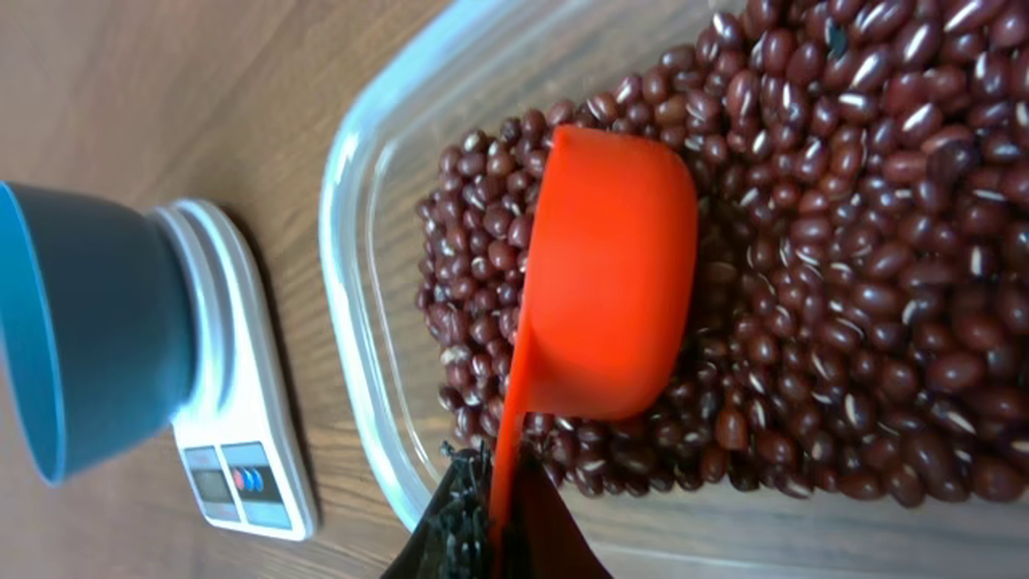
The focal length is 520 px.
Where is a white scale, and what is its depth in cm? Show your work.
Location: (233, 425)
Opposite edges: (179, 201), (260, 534)
Size in pixels = sqrt((260 - 179)**2 + (534 - 201)**2) = 343 px
Actual size ~ 21.3 cm
Distance = focal length * actual size / size in pixels = 520 * 21.3 / 343 = 32.3 cm
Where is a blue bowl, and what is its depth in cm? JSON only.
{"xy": [94, 298], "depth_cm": 24.4}
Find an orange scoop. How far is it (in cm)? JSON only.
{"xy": [613, 250], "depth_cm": 9.0}
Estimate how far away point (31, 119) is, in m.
0.682
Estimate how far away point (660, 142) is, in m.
0.108
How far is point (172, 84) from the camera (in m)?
0.380
